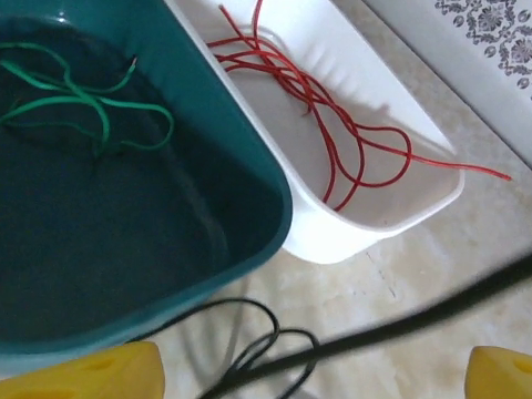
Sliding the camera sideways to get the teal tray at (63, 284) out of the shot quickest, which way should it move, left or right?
right
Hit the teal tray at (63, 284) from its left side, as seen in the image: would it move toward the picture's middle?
yes
